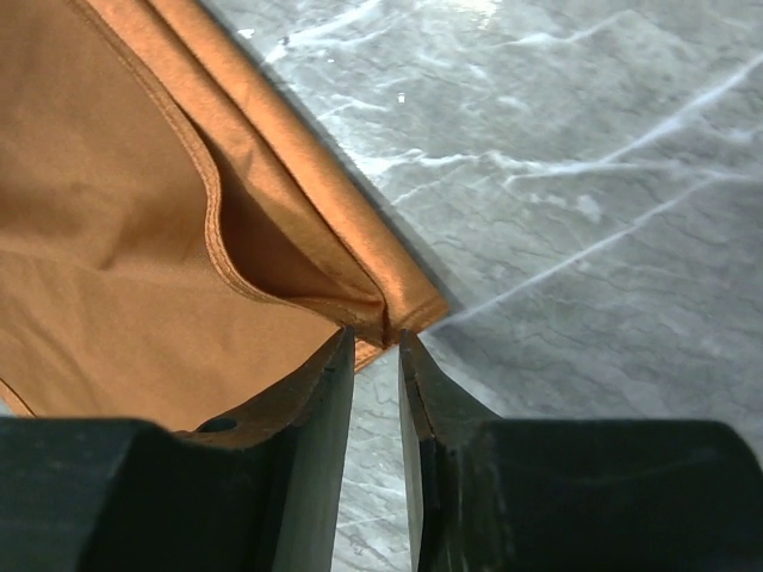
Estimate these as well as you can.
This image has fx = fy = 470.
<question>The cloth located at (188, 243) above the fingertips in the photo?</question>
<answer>Yes</answer>
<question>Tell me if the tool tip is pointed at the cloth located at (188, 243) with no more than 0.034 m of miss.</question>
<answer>No</answer>
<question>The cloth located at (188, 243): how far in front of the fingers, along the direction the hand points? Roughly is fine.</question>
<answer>5 cm</answer>
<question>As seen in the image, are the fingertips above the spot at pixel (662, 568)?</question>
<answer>Yes</answer>
